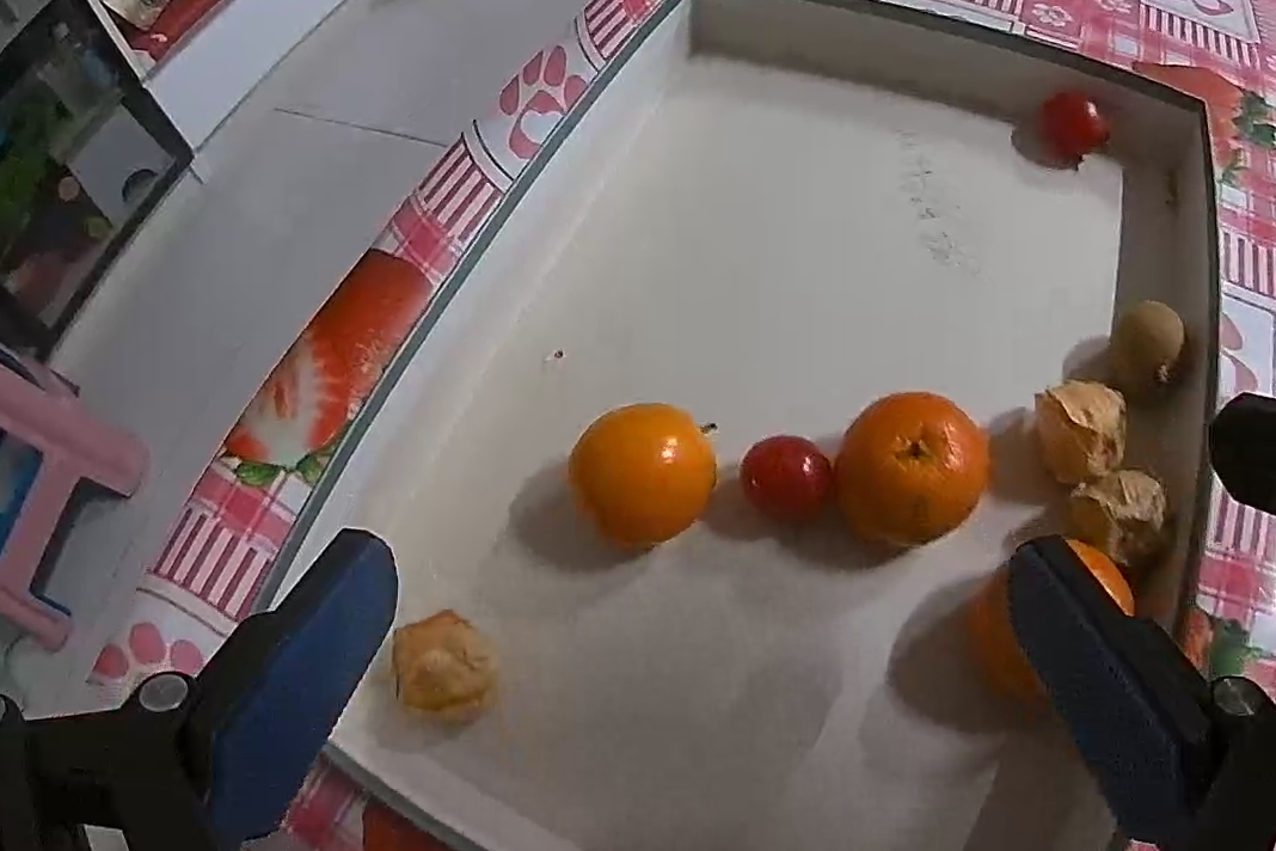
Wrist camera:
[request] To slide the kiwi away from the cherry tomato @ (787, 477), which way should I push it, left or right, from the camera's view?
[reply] right
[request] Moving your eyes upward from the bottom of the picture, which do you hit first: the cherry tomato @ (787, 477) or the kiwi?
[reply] the cherry tomato
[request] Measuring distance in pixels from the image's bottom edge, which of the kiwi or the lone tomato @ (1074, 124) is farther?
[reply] the lone tomato
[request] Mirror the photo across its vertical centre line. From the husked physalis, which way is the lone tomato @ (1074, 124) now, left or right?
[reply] left
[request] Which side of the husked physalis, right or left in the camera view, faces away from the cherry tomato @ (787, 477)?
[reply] left
